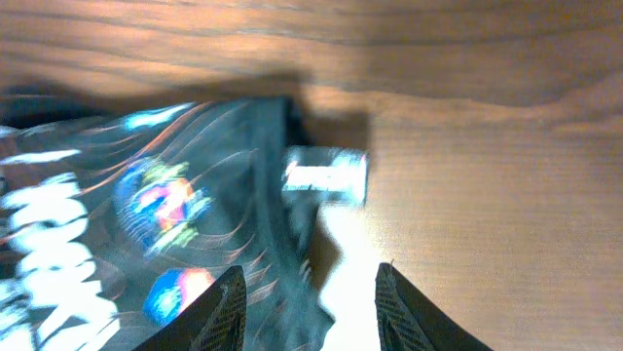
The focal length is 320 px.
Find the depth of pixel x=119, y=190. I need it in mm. around 191 millimetres
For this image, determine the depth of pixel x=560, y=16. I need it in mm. around 173 millimetres
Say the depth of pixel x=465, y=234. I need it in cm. around 19.4 centimetres
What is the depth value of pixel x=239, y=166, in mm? around 182 millimetres
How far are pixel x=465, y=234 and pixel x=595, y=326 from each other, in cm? around 10.1 centimetres
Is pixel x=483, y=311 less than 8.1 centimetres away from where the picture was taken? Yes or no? no
